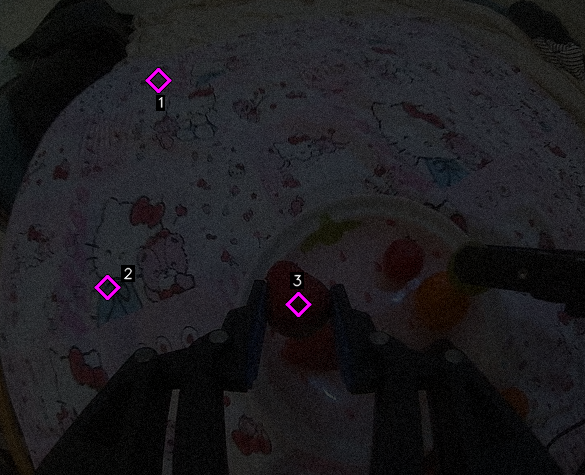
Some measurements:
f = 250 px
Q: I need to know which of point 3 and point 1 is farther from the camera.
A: point 1
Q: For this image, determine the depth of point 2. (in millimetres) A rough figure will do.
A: approx. 163 millimeters
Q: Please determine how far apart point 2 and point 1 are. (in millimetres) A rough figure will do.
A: approx. 408 millimeters
